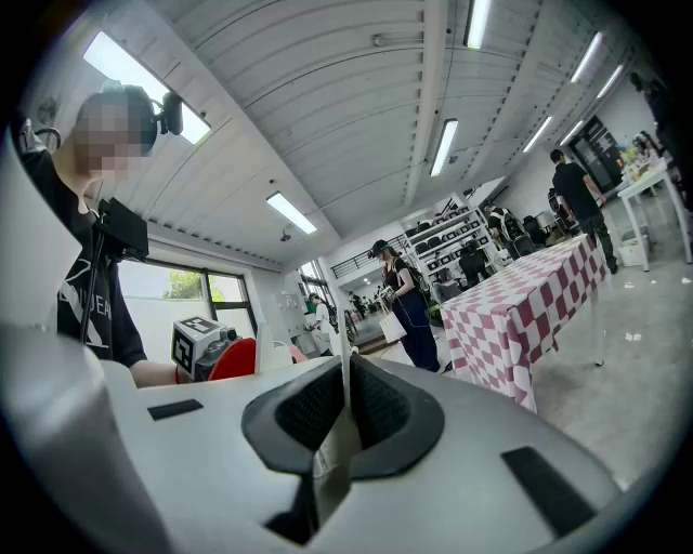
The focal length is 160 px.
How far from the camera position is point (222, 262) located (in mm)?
2615

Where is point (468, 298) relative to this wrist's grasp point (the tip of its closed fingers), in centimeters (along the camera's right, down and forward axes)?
(67.2, 7.5, 67.8)

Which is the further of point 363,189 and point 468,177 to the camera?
point 468,177

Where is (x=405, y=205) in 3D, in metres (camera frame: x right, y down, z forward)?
(1.506, -1.842, 3.979)

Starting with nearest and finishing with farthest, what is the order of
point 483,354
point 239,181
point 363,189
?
point 483,354
point 239,181
point 363,189

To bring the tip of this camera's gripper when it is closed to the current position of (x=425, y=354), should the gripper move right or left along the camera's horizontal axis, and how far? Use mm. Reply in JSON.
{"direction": "right", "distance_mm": 806}

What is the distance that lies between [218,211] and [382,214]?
3.589 metres

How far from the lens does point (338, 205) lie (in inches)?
121.55

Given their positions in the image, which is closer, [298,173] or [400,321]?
[400,321]

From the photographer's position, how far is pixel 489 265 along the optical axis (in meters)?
3.488

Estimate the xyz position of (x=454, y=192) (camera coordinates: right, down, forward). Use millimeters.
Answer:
(2891, -2268, 3728)

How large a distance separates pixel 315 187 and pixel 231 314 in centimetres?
272.8

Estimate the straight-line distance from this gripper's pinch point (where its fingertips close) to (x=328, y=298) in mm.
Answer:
5224

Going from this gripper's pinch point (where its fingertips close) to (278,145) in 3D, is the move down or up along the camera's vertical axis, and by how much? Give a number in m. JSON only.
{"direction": "up", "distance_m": 1.521}

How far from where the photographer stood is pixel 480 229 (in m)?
3.343

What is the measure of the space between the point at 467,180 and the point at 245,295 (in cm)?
641.0

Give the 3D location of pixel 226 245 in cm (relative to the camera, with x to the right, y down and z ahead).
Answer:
(-228.3, -56.6, 265.0)

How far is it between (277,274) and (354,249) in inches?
99.02

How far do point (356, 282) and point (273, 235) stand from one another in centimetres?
305.7

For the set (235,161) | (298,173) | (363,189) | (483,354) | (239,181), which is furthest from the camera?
(363,189)

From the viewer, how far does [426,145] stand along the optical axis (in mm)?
1994

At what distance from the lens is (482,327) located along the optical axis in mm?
558

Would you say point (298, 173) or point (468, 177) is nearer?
point (298, 173)

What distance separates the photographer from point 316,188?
2.431 meters

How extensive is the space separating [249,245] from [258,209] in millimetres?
1045

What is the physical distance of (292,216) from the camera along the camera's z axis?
2270 mm

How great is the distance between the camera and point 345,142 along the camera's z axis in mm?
1792
